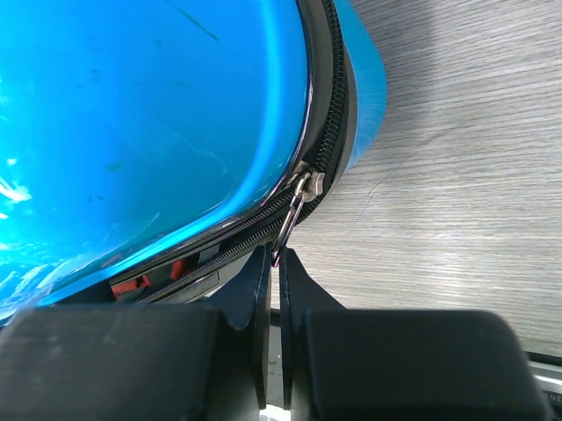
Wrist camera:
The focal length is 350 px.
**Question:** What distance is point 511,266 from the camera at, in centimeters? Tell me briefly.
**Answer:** Somewhere near 21.7 cm.

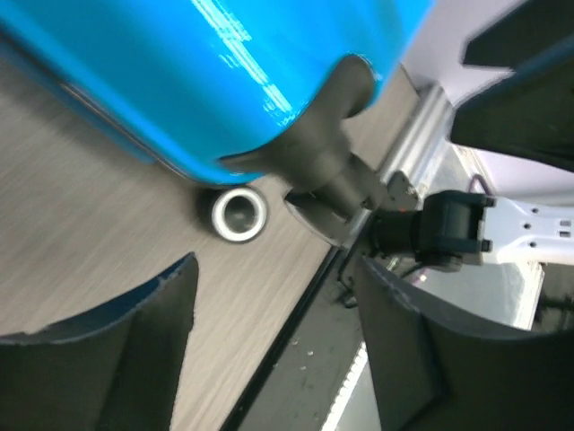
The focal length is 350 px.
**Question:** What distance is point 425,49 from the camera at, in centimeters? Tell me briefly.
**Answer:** Somewhere near 57.8 cm.

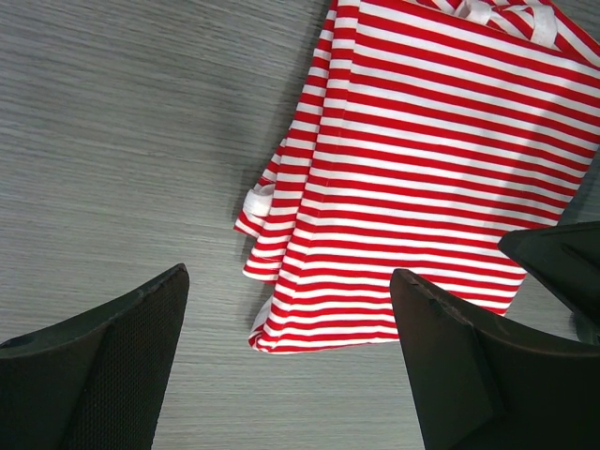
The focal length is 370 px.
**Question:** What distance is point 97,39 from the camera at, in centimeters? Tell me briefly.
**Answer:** Somewhere near 17.1 cm.

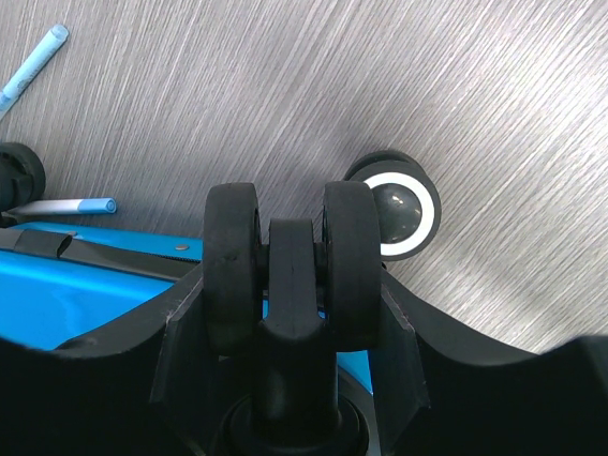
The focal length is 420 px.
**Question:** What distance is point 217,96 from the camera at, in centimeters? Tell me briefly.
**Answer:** Somewhere near 28.5 cm.

